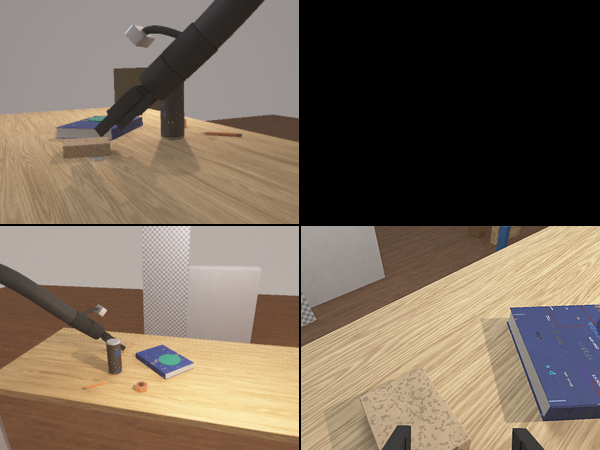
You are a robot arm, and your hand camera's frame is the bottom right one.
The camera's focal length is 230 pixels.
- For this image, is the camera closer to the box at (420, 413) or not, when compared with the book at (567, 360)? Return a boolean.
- true
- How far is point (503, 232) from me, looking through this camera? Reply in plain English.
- The depth of point (503, 232) is 182.6 centimeters.
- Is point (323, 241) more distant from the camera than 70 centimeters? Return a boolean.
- true
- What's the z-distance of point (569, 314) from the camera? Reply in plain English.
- Along the camera's viewing axis, point (569, 314) is 28.7 centimeters out.
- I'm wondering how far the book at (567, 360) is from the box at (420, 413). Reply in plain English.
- The distance separating the box at (420, 413) and the book at (567, 360) is roughly 15.6 centimeters.
